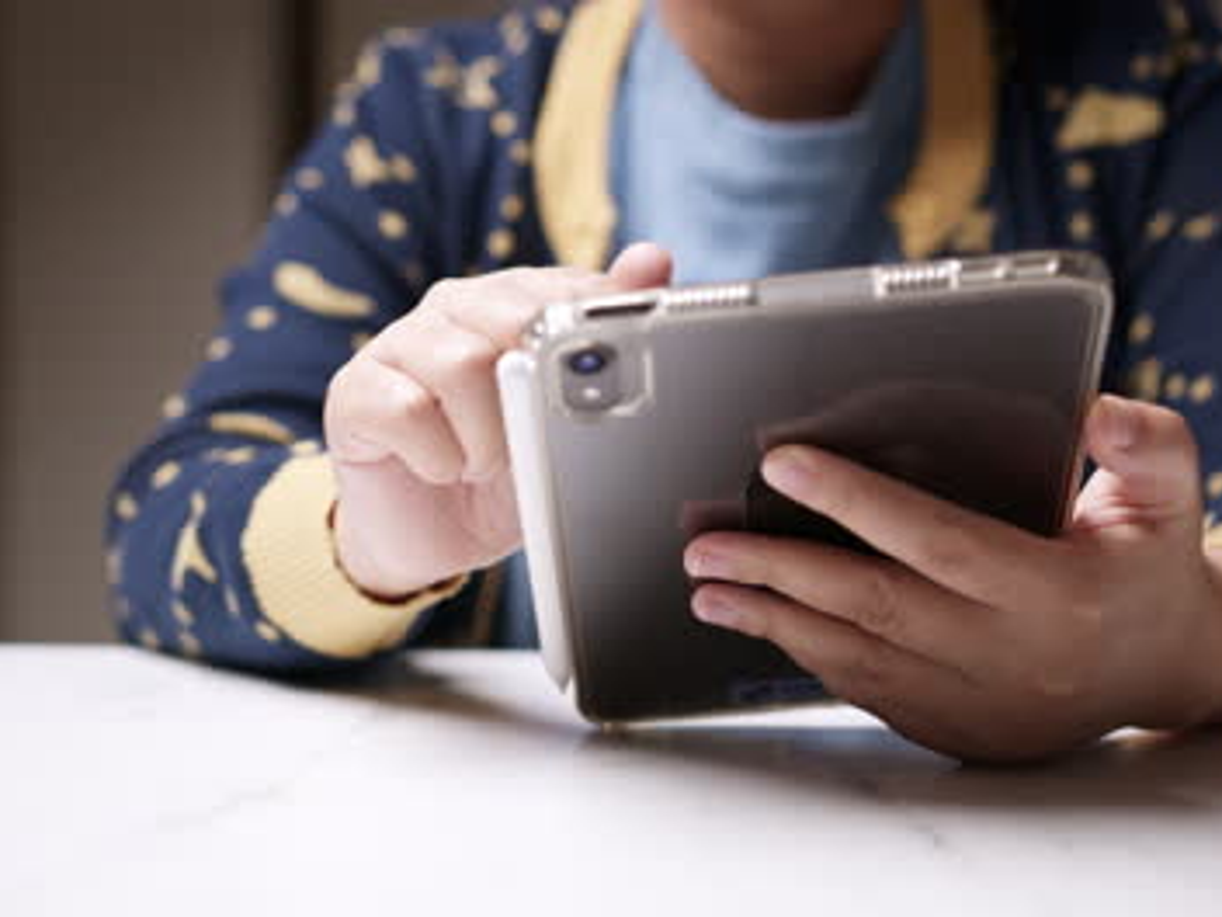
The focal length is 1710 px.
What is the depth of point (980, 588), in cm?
51.3
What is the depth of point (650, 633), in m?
0.558
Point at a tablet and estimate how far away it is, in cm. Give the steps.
Position in the image: (748, 390)
Opposite edges: (525, 550), (1109, 293)
Apparent size = sqrt((1109 - 525)^2 + (550 - 293)^2) = 638 px
Actual size ≈ 18.5 cm
Depth = focal length * actual size / apparent size = 1710 * 18.5 / 638 = 49.6 cm
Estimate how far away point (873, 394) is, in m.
0.483
